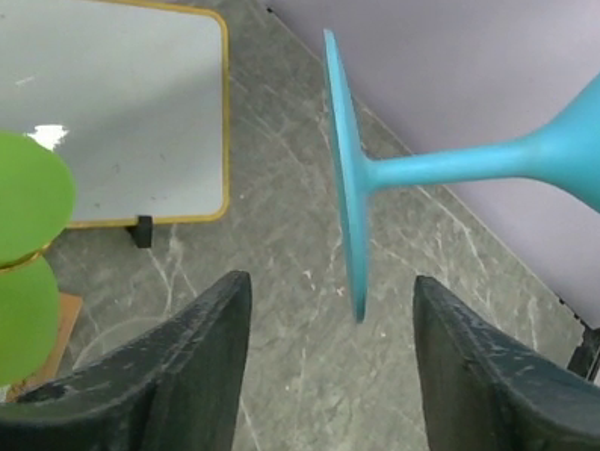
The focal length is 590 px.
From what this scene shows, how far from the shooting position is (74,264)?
559 mm

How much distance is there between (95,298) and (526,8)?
0.57 meters

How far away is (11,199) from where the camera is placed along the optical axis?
292mm

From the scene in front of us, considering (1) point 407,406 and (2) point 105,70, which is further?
(1) point 407,406

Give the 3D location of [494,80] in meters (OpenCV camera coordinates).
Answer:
(0.251, -0.186, 0.744)

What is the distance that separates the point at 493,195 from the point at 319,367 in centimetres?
39.1

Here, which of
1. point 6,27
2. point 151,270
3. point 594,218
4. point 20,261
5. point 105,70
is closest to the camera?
point 20,261

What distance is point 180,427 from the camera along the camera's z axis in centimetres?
8.9

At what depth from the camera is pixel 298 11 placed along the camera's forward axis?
885 mm

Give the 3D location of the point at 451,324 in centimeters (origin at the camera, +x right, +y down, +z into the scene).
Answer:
(2.8, 1.8, 10.8)

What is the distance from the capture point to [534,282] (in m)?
0.80

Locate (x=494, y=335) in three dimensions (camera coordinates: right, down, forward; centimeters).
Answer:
(3.4, 1.9, 10.2)

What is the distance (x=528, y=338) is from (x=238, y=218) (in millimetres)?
400

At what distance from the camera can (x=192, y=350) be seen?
97 mm

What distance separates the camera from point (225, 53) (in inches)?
23.81

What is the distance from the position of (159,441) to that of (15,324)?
0.31 m

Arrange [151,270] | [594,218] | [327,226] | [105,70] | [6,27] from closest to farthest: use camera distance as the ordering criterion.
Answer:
1. [6,27]
2. [105,70]
3. [151,270]
4. [327,226]
5. [594,218]

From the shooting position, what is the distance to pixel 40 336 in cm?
38.0

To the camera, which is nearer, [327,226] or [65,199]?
[65,199]

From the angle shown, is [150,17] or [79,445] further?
[150,17]

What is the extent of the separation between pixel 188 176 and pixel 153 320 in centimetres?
14.4

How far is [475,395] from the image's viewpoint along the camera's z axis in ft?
0.27

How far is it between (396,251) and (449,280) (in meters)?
0.08
